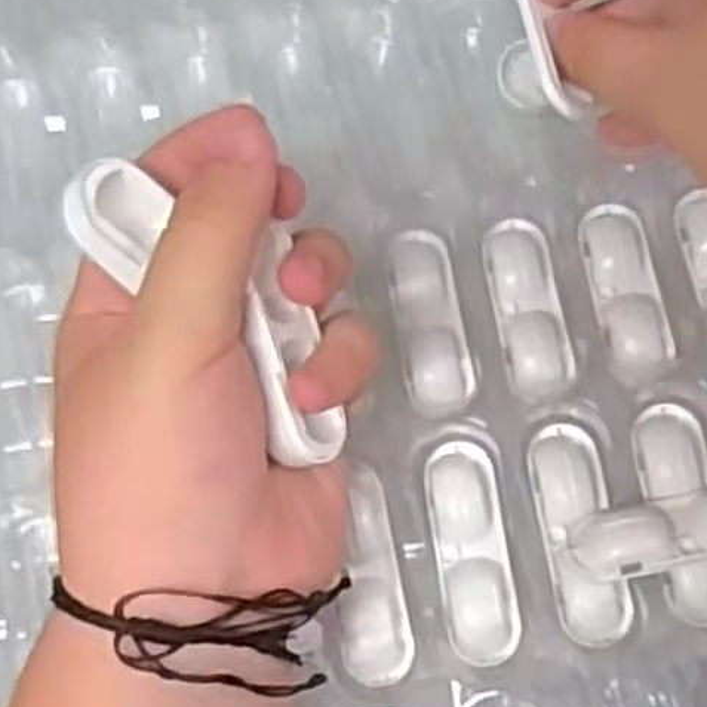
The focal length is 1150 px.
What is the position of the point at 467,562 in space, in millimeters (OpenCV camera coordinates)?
(33, 59, 325)

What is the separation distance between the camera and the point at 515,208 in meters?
0.366

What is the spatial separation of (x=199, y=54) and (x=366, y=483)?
160 millimetres

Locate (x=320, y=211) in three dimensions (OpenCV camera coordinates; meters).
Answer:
(-0.010, -0.046, 0.368)

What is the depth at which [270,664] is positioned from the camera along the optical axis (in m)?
0.273

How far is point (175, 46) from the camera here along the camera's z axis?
1.281 ft

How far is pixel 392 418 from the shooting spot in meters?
0.341

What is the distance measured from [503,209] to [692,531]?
11.8 centimetres

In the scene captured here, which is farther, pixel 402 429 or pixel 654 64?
pixel 402 429

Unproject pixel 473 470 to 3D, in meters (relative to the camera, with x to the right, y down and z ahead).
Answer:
(0.035, 0.034, 0.331)

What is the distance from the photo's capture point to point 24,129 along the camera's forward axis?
38.3 cm

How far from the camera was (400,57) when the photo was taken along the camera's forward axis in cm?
39.1

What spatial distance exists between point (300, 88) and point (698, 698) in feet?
0.748

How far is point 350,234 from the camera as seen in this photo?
1.198ft

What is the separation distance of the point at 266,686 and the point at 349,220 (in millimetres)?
156

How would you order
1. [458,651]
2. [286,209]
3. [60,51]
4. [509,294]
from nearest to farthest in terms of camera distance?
[286,209] → [458,651] → [509,294] → [60,51]

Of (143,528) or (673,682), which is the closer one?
(143,528)

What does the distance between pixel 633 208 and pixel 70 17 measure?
20.0 centimetres

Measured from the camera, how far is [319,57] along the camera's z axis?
1.276ft

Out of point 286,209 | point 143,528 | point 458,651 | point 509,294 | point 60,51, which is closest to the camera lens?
point 143,528

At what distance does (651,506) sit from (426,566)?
0.067 meters

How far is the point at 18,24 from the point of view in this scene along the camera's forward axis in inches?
15.46

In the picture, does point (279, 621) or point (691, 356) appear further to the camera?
point (691, 356)
